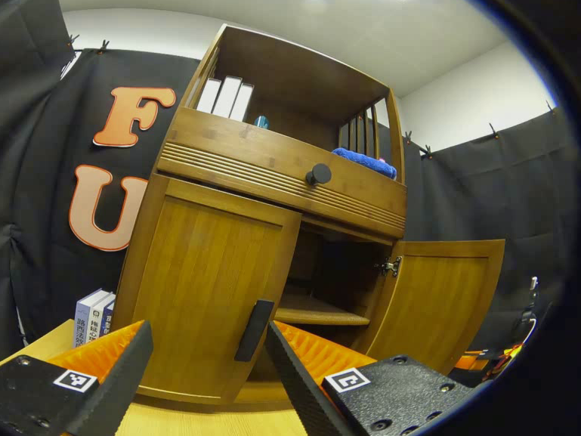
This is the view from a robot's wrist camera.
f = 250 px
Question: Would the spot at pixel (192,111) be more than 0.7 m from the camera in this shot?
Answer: no

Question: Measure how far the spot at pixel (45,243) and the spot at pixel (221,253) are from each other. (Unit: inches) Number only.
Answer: 25.7

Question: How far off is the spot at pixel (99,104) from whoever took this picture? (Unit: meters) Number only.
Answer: 0.552

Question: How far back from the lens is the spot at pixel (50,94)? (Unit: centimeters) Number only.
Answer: 44.4

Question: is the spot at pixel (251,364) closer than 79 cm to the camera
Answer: yes

